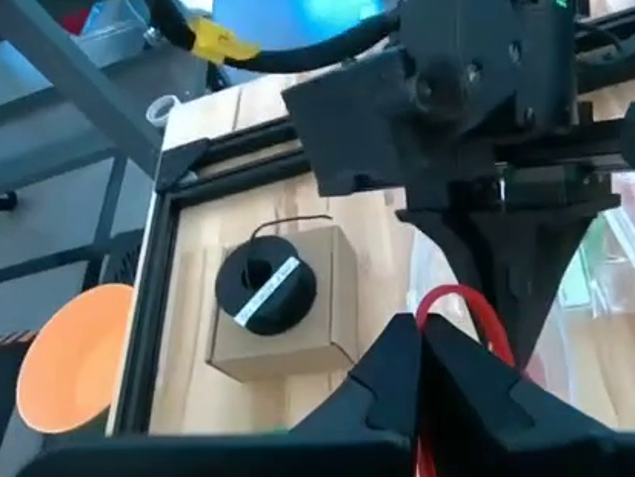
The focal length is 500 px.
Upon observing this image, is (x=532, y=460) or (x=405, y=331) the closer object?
(x=532, y=460)

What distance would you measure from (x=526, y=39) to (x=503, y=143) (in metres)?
0.034

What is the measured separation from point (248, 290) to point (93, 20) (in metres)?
2.621

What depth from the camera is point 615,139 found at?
13.8cm

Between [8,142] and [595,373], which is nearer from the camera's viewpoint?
[595,373]

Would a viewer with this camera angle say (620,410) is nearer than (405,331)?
No

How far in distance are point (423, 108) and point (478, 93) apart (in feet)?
0.073

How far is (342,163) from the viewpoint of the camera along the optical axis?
0.511 ft

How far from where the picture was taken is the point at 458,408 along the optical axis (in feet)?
0.230

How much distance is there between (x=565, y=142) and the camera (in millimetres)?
155

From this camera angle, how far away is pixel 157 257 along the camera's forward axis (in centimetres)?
52.3

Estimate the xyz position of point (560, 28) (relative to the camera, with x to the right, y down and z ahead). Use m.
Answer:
(0.082, -0.071, 0.161)

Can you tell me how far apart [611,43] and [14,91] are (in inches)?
122.24

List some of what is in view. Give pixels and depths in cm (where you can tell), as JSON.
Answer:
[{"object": "black dial", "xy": [277, 299], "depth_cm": 34.9}, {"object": "red band", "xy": [454, 302]}]

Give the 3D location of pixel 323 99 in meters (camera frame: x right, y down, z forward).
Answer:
(0.002, -0.040, 0.147)

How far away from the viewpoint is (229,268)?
1.240 ft

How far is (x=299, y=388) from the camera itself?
1.302 ft

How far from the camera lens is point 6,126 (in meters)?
1.832
